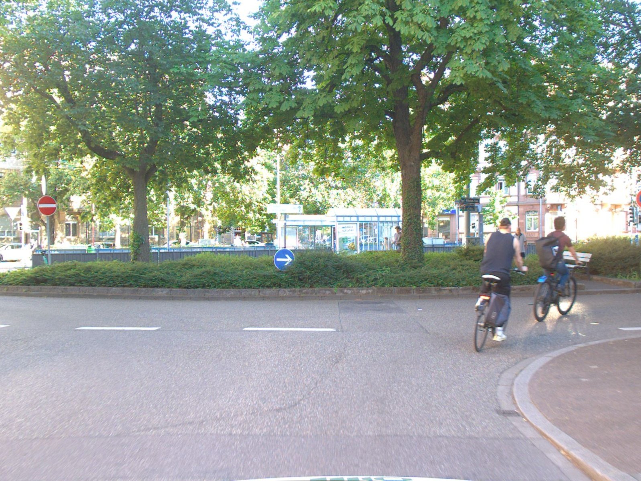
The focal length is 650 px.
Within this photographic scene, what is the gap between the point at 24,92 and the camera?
21710 millimetres

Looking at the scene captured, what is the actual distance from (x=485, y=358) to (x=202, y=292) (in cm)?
1094

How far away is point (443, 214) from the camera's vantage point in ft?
239

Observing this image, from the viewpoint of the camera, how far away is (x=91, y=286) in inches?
756

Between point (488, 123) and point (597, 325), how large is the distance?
12.6m

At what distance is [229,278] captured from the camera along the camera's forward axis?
1776 cm

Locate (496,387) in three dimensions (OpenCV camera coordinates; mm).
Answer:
(1852, 1463, 6769)

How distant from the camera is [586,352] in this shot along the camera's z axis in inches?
322

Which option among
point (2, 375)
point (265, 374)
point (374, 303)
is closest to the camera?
point (265, 374)

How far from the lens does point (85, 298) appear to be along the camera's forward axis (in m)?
18.6

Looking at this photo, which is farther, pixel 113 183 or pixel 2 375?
pixel 113 183

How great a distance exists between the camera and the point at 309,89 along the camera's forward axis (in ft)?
59.8

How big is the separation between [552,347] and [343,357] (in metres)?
3.03

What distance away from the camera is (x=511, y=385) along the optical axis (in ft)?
22.4

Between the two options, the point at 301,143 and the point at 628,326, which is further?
the point at 301,143

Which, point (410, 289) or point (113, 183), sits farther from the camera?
point (113, 183)

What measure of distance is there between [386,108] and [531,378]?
54.3 feet

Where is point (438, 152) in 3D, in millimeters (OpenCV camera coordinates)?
(3735, -2661, 20449)

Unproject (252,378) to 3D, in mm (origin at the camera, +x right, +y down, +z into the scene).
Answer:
(-738, 1437, 7083)

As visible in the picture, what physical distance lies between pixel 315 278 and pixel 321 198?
118 feet

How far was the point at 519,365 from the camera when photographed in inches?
305

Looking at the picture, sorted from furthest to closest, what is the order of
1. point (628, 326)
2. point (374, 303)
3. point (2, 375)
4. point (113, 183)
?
1. point (113, 183)
2. point (374, 303)
3. point (628, 326)
4. point (2, 375)

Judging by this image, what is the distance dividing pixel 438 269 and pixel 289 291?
4.14 metres
